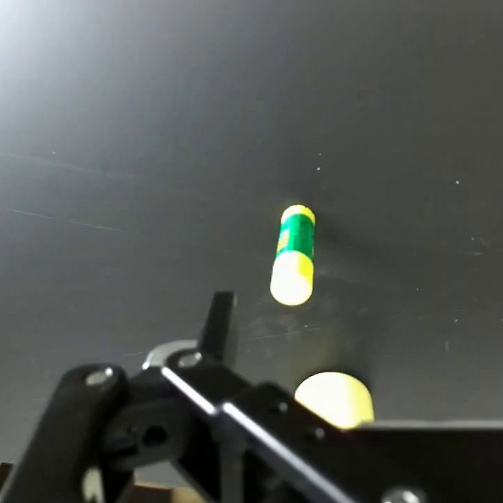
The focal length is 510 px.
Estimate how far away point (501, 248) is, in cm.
47.3
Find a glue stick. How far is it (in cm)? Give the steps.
Pixel: (293, 266)
Edges: (276, 254), (312, 256)
Span in the image = √((312 - 276)² + (256 - 254)²) = 36 px
Physical span ≈ 2.8 cm
Depth = focal length · physical span / span in the image = 510 · 2.8 / 36 = 39.7 cm
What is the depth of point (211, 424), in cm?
9.9
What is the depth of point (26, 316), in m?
0.557
